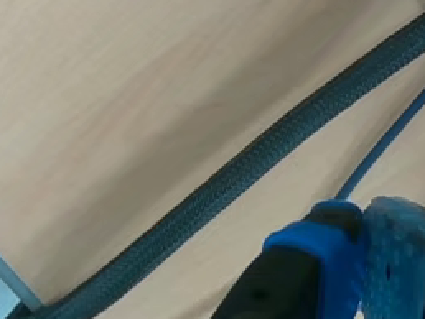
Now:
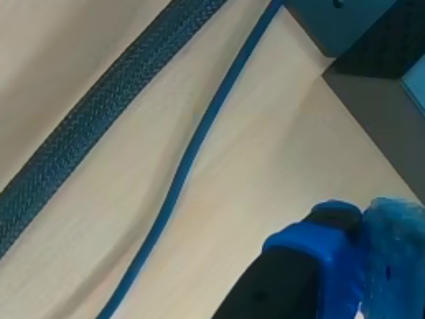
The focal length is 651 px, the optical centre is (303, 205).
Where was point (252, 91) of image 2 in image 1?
[415, 137]
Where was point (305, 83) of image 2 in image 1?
out of view
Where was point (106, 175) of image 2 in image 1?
[270, 192]
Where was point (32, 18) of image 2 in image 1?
[237, 44]
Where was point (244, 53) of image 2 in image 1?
[416, 103]
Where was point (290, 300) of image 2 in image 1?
on the gripper
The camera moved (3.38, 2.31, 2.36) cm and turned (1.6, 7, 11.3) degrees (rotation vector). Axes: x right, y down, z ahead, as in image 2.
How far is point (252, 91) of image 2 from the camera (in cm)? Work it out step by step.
Same point in image 1: (415, 137)
Lens distortion: small
With the camera's turn undone = (415, 137) rotated by (-1.6, -7, -11.3) degrees = (321, 143)
Disparity in x = 321 - 252 = 69 px
Pixels from centre = 321 - 303 = 18 px
Depth = (focal length · move right - pixels from centre · move ahead) / disparity = (651 · 3.38 - 18 · 2.36) / 69 = (2200.38 - 42.48) / 69 = 2157.9 / 69 = 31.3 cm
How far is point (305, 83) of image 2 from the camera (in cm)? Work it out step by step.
Same point in image 1: out of view, so can't triangulate
Depth by eye ≈ 32.2 cm
